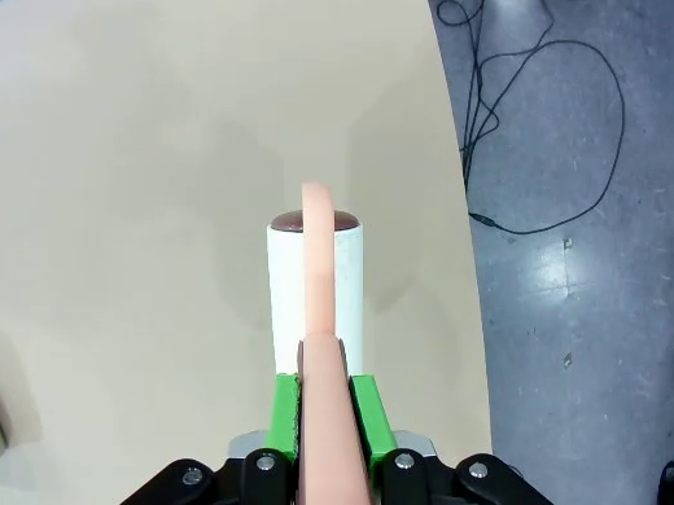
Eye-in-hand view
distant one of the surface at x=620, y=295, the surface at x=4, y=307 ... The surface at x=620, y=295
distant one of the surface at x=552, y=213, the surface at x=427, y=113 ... The surface at x=552, y=213
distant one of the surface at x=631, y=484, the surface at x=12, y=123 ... The surface at x=631, y=484
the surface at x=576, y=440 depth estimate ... 116.2 cm
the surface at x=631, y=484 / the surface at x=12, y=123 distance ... 171.6 cm
